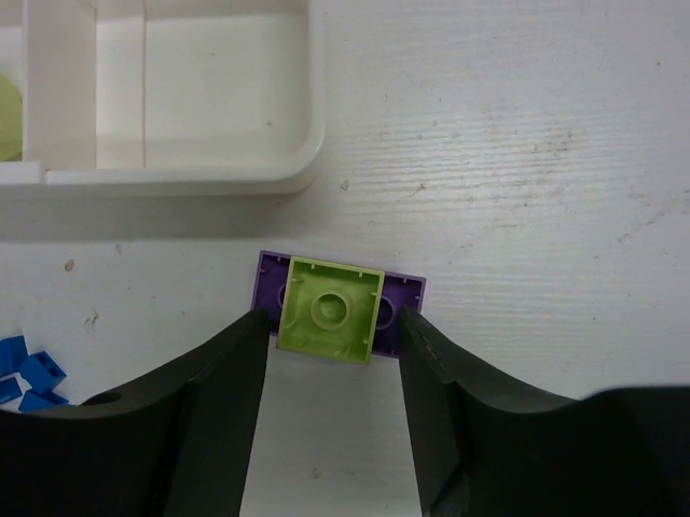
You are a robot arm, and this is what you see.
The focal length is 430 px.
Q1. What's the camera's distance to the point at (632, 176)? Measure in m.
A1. 0.175 metres.

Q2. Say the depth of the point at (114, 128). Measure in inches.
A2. 7.3 inches.

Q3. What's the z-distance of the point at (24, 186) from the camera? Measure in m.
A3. 0.132 metres.

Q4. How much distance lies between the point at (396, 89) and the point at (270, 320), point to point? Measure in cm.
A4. 11.0 centimetres.

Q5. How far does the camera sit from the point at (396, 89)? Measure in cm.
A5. 18.1 centimetres.

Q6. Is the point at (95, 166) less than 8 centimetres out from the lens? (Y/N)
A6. N.

